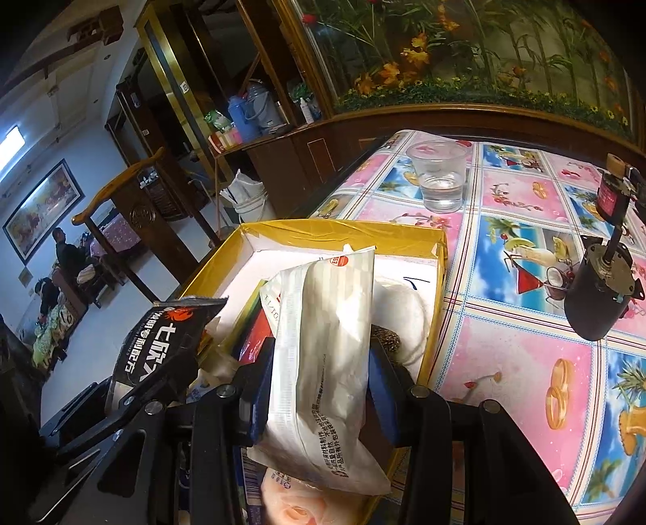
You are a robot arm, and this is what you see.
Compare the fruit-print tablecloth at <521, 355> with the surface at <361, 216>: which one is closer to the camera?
the fruit-print tablecloth at <521, 355>
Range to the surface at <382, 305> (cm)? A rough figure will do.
approximately 17 cm
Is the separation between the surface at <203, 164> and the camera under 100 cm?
no
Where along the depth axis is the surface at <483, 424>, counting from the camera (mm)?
approximately 55 mm
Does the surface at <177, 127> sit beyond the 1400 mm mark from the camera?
yes
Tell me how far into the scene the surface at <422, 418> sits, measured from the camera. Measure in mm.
approximately 62 mm
